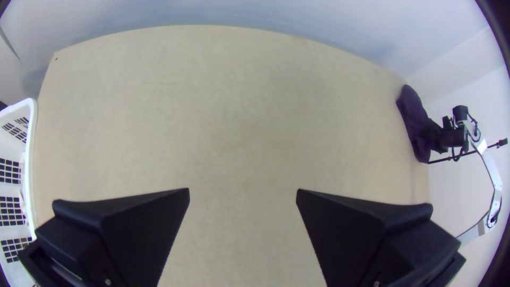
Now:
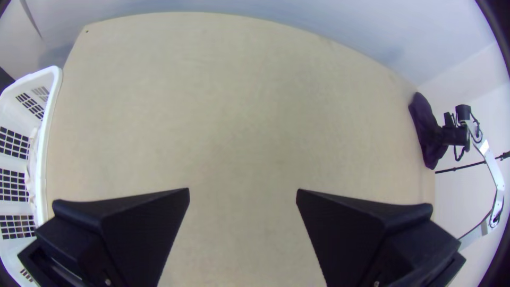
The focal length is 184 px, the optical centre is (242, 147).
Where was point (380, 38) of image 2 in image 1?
[363, 31]
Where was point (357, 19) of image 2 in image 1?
[336, 13]
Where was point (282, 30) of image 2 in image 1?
[249, 34]
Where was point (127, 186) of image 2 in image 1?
hidden
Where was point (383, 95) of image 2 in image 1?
[368, 94]
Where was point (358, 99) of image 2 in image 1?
[337, 102]
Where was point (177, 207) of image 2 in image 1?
on the gripper
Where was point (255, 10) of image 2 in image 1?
[224, 14]
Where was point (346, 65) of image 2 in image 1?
[324, 65]
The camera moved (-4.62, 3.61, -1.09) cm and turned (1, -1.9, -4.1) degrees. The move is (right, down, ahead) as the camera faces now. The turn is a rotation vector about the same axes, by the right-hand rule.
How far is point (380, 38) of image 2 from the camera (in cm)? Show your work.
In image 1: (363, 31)
Lens distortion: too large to triangulate
Depth by eye ~ 43.7 cm
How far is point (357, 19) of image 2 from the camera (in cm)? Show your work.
In image 1: (336, 13)
Lens distortion: too large to triangulate
Depth by eye ~ 38.7 cm
